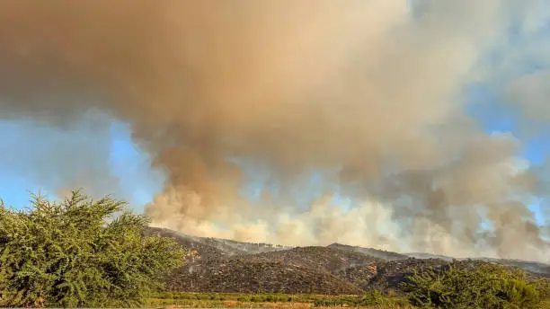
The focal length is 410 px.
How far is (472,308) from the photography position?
22.8 metres

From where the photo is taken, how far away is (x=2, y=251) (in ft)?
59.4

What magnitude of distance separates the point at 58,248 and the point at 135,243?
3960 millimetres

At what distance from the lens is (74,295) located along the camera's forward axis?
57.8 ft

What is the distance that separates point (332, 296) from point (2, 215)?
59774mm

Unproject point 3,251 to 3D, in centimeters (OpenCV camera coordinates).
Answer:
(-1212, 431, 1812)

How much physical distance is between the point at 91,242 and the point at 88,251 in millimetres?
378

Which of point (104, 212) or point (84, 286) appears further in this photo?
point (104, 212)

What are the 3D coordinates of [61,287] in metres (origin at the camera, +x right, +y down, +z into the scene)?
(-9.32, 5.83, 17.75)

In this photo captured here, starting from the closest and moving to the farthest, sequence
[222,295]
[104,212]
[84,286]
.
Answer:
[84,286] → [104,212] → [222,295]

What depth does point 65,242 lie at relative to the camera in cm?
1825

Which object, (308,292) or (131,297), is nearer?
(131,297)

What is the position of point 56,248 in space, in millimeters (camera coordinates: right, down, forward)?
(-9724, 4173, 18062)

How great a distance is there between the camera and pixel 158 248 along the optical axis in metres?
21.9

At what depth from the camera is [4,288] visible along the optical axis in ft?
57.8

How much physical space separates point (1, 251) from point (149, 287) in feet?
23.8

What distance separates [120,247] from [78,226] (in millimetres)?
2697

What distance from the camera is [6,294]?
56.7ft

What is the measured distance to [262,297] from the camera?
215 feet

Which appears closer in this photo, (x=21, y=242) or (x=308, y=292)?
(x=21, y=242)

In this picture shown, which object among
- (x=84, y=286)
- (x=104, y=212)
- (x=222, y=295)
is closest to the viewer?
(x=84, y=286)

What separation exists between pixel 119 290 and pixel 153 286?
2.62 meters

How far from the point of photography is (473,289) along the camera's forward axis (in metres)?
23.2
